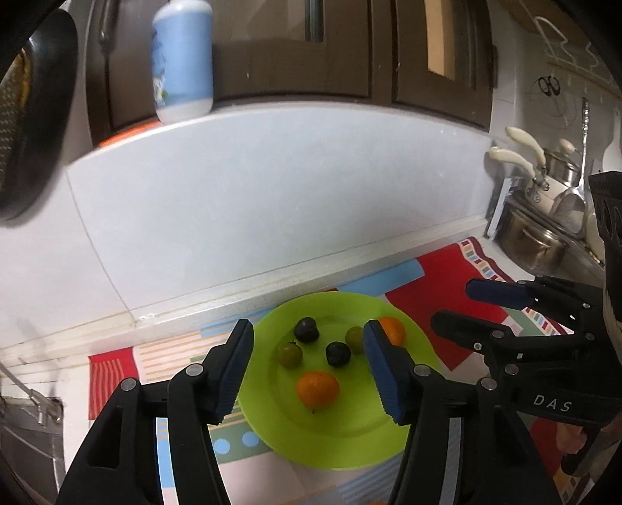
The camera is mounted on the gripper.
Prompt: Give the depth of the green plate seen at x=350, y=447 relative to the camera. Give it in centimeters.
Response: 16.5

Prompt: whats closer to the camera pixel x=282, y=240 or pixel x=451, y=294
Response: pixel x=282, y=240

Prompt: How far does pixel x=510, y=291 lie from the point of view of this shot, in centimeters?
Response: 12.7

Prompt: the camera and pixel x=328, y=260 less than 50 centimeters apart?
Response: yes

